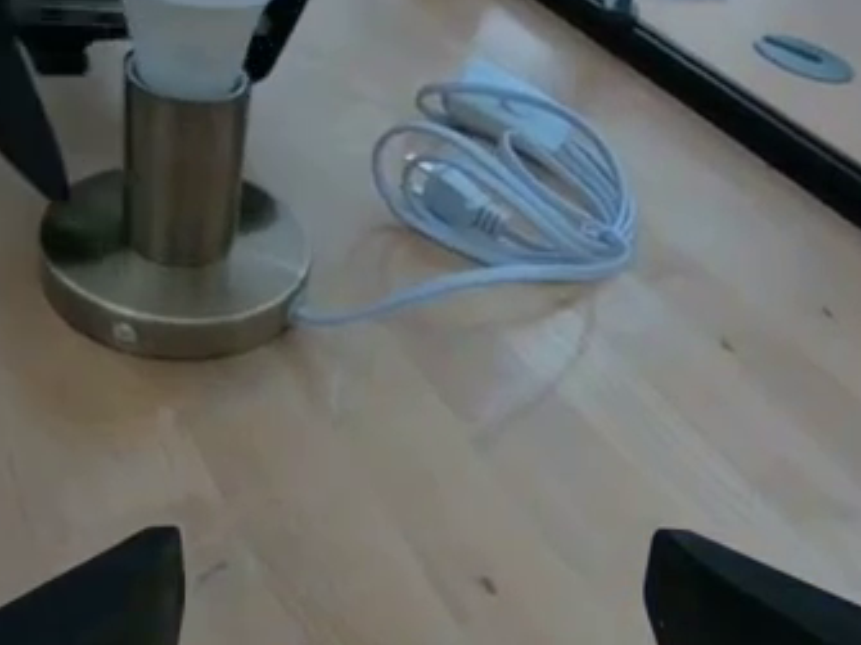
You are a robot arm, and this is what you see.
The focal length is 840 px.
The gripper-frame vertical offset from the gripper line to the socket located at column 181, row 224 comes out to 1.9 cm up.
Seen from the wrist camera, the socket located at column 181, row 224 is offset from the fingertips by 6.2 cm left.
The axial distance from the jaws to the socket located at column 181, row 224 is 18.6 cm.
